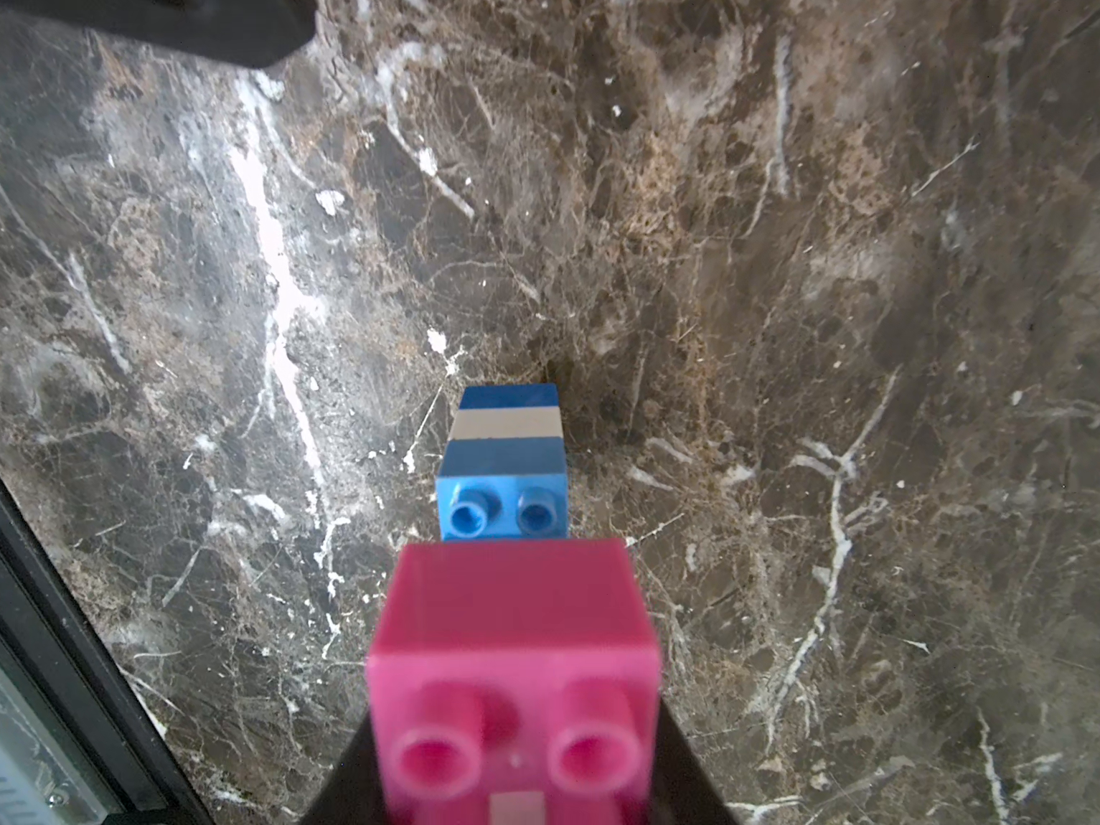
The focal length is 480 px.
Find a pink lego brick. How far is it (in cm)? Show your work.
Position in the image: (511, 661)
Opposite edges: (367, 681), (658, 681)
Span in pixels = 658 − 367 = 291 px
Actual span ≈ 3.5 cm
Depth = focal length × actual span ÷ span in pixels = 480 × 3.5 ÷ 291 = 5.8 cm
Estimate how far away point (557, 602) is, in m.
0.064
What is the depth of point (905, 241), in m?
0.187
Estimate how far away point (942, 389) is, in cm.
20.9
